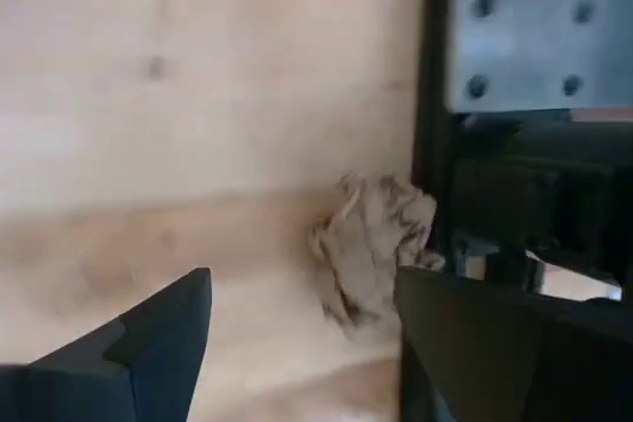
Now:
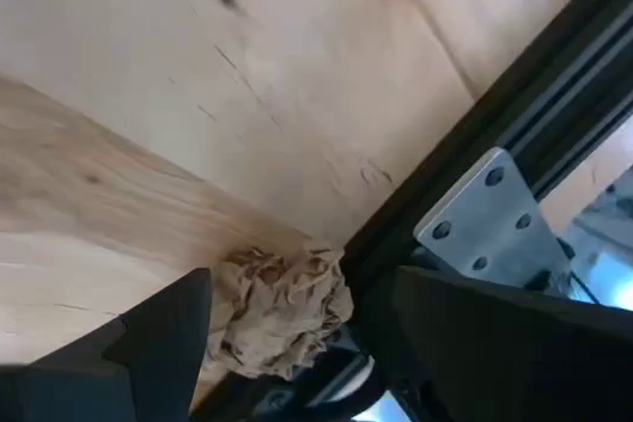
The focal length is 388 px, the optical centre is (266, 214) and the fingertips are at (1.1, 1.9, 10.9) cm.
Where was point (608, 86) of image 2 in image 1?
out of view
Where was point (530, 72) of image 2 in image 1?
out of view
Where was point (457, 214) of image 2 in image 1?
[478, 62]
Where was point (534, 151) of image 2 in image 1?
out of view
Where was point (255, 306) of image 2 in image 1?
[333, 255]
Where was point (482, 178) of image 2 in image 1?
[471, 15]
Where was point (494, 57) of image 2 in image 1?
out of view
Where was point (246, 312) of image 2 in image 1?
[333, 265]
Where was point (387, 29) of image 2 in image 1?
out of view
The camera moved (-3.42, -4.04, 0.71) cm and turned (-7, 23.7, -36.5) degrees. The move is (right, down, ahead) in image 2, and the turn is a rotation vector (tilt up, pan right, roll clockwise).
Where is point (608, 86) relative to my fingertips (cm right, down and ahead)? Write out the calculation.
In image 1: out of view, so can't triangulate
Depth by eye: about 17.4 cm
Right of the camera: about 15.5 cm
Down from the camera: about -5.8 cm
Offset = (right, down, depth) - fingertips = (15.5, -5.8, 17.4) - (1.1, 1.9, 10.9) = (14.4, -7.7, 6.5) cm
If I closed now, would that point be between the fingertips? no
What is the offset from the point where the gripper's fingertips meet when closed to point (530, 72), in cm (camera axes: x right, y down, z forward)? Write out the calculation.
In image 1: out of view, so can't triangulate
Depth by eye: about 16.3 cm
Right of the camera: about 11.3 cm
Down from the camera: about -6.1 cm
Offset = (right, down, depth) - fingertips = (11.3, -6.1, 16.3) - (1.1, 1.9, 10.9) = (10.2, -8.0, 5.4) cm
If I closed now, would that point be between the fingertips? no
